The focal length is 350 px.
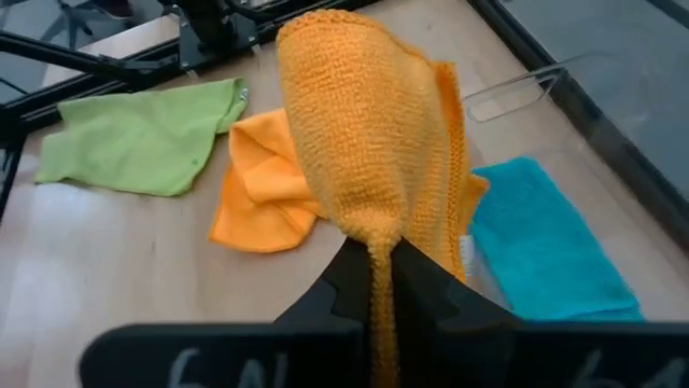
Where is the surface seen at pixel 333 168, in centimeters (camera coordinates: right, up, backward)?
(-0.2, 0.7, -9.5)

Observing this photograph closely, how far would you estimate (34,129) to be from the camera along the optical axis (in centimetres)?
56.0

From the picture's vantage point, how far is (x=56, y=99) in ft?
1.84

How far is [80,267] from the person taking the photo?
41.0 centimetres

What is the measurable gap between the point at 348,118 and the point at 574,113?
369 mm

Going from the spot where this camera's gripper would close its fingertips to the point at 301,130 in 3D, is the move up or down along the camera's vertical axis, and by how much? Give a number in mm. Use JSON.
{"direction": "up", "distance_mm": 37}

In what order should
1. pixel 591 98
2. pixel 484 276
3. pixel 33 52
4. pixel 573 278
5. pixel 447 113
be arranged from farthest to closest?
1. pixel 33 52
2. pixel 591 98
3. pixel 484 276
4. pixel 573 278
5. pixel 447 113

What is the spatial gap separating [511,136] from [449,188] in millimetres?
281

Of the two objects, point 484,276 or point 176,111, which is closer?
point 484,276

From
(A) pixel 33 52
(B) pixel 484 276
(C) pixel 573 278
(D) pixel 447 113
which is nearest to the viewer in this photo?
(D) pixel 447 113

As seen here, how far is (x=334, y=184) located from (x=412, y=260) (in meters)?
0.03

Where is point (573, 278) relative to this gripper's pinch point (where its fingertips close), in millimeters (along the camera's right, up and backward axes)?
(169, -46, -160)

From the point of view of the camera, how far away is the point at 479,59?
1.442ft

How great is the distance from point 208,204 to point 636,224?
432mm

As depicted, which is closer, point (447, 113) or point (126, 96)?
point (447, 113)

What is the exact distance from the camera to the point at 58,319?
381mm

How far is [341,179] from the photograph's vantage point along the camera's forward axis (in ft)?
0.31

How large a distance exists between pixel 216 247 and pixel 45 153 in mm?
348

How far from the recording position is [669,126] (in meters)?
0.33

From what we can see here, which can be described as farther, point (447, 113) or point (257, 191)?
point (257, 191)

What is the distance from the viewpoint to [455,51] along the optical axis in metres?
0.46

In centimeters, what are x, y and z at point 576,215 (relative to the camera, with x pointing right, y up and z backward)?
(19.6, -1.6, -29.1)

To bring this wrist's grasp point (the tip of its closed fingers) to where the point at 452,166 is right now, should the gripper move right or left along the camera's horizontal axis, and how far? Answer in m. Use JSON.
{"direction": "right", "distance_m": 0.035}

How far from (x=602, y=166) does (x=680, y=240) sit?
3.39 inches

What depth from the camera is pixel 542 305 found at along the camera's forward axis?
0.26 meters

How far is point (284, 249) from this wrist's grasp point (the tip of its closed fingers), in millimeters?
262

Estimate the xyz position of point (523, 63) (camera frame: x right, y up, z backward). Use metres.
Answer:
(0.218, 0.159, -0.418)
